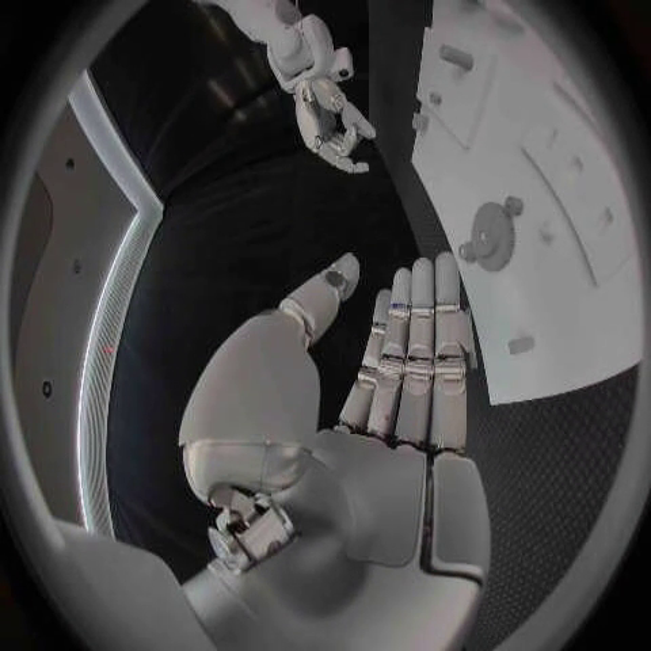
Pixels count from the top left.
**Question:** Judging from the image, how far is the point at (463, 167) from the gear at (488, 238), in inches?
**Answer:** 3.9 inches.

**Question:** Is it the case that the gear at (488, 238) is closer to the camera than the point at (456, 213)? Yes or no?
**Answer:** Yes.

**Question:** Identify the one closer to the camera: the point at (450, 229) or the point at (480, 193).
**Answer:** The point at (480, 193).

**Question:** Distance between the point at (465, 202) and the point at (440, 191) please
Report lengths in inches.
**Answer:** 3.1 inches.

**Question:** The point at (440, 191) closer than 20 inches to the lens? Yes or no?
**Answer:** Yes.

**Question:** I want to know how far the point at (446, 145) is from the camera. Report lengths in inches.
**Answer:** 7.6 inches.

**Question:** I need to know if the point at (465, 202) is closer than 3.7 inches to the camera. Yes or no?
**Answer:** No.

